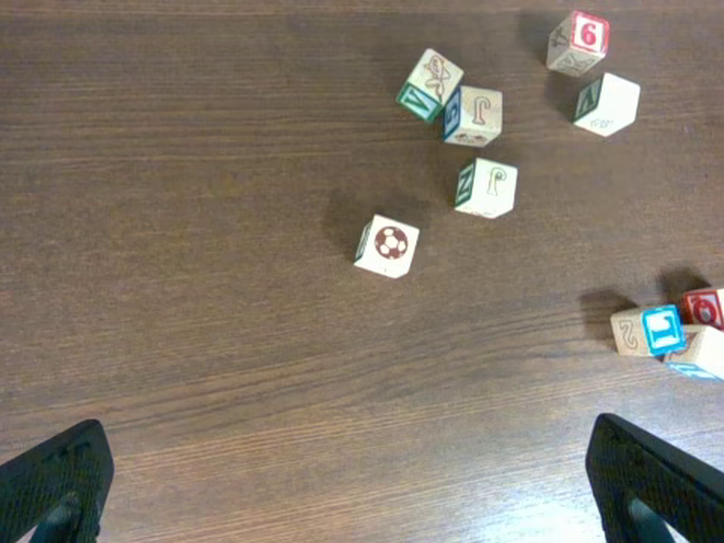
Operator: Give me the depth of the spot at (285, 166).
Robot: Maybe 33.0 centimeters.
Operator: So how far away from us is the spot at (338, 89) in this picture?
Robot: Somewhere near 34.6 centimeters.
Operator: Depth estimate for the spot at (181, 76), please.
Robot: I'd estimate 32.4 centimeters.
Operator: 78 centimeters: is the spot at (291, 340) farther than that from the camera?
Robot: No.
